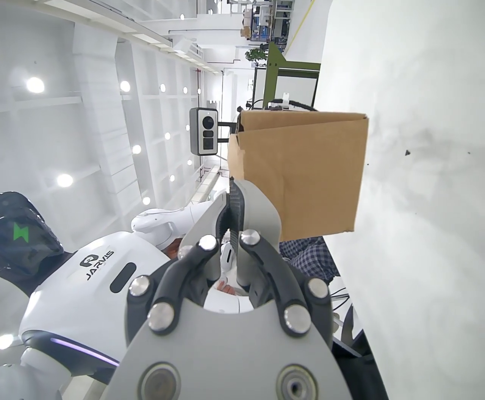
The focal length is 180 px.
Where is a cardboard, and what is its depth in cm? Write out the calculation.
Location: (304, 158)
Edges: (294, 239), (299, 112)
Size in the image = √((299 − 294)² + (239 − 112)²) = 127 px
Actual size ≈ 10.0 cm
Depth = focal length × actual size ÷ size in the image = 180 × 10.0 ÷ 127 = 14.2 cm
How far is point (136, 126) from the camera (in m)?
4.59
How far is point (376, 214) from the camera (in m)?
0.27
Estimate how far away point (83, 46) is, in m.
3.34
